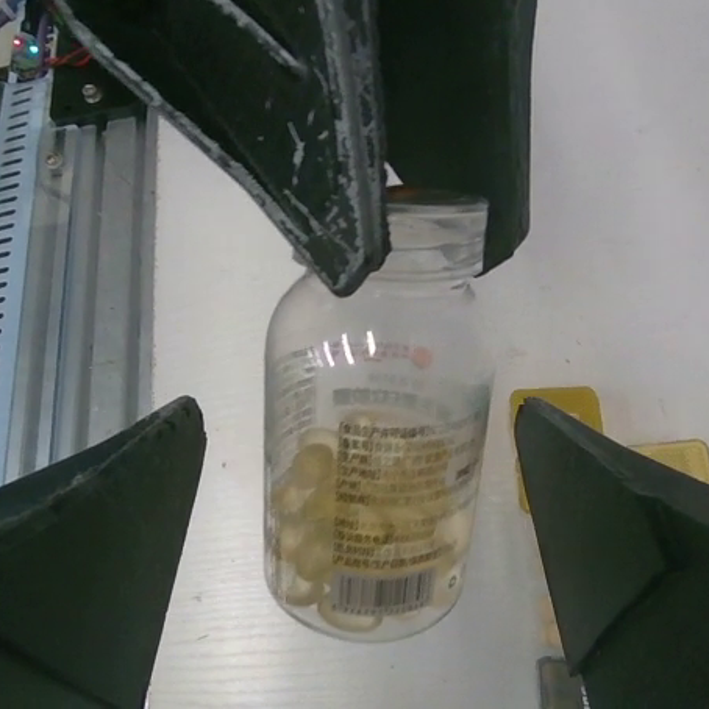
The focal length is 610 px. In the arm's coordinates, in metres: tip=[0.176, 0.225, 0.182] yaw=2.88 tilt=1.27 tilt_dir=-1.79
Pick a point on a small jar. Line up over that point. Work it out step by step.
Small jar: pixel (380, 374)
Where the gripper would land: (360, 410)
Error right in the picture ≈ 0.009 m
Error up in the picture ≈ -0.004 m
Picture right, in the arm's axes = (cos(yaw), sin(yaw)) = (cos(2.88), sin(2.88)) = (-0.966, 0.259)
Picture up, in the arm's axes = (-sin(yaw), cos(yaw)) = (-0.259, -0.966)
Move = error right · picture right + error up · picture up = 0.009 · (-0.966, 0.259) + (-0.004) · (-0.259, -0.966) = (-0.008, 0.006) m
Goal = tip + move = (0.176, 0.225) + (-0.008, 0.006) = (0.168, 0.231) m
Length of the move = √((-0.008)² + 0.006²) = 0.010 m
Lined up already (within 0.02 m)? 0.010 < 0.02, so yes
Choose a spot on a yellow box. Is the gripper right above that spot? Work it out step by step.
Yellow box: pixel (577, 400)
Where the gripper would land: (360, 410)
Error right in the picture ≈ 0.082 m
Error up in the picture ≈ 0.041 m
Picture right, in the arm's axes = (cos(yaw), sin(yaw)) = (cos(2.88), sin(2.88)) = (-0.966, 0.259)
Picture up, in the arm's axes = (-sin(yaw), cos(yaw)) = (-0.259, -0.966)
Move = error right · picture right + error up · picture up = 0.082 · (-0.966, 0.259) + 0.041 · (-0.259, -0.966) = (-0.090, -0.018) m
Goal = tip + move = (0.176, 0.225) + (-0.090, -0.018) = (0.086, 0.207) m
Length of the move = √((-0.090)² + (-0.018)²) = 0.092 m
Lined up (within 0.02 m)? 0.092 ≥ 0.02, so no
